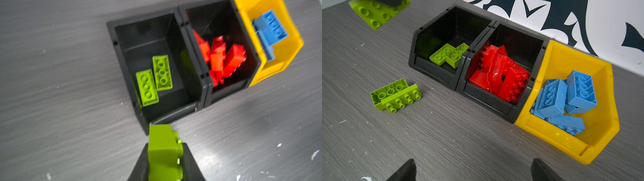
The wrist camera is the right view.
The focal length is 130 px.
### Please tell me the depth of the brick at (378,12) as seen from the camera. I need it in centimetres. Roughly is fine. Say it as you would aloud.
Fifteen centimetres

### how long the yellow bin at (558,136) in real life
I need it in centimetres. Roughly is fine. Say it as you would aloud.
Eighteen centimetres

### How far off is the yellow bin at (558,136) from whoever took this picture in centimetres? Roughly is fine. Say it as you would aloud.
Twenty centimetres

